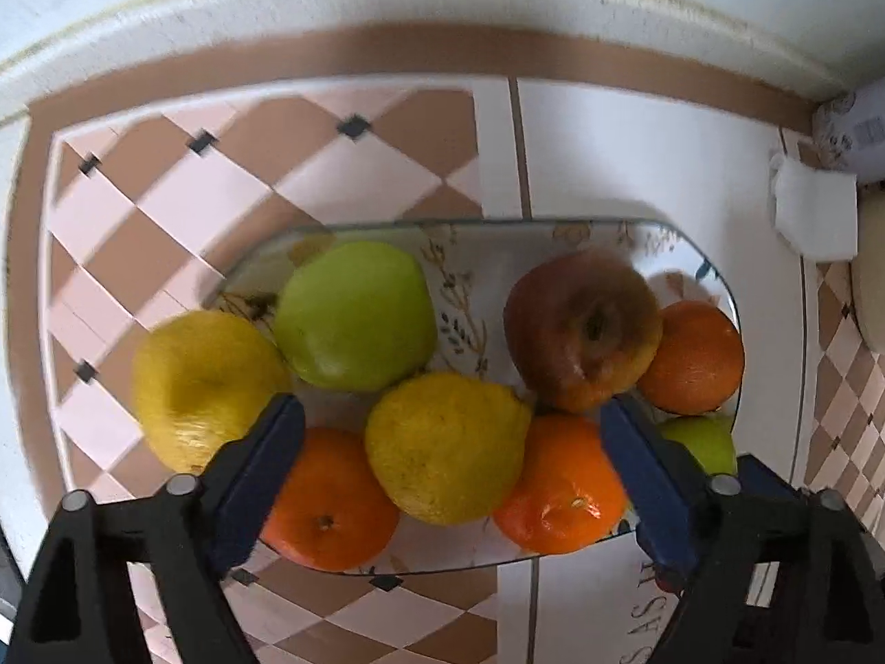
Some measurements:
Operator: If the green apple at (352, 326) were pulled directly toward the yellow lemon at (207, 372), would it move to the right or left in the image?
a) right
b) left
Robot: b
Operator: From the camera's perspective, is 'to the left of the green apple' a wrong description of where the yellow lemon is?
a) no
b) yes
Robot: a
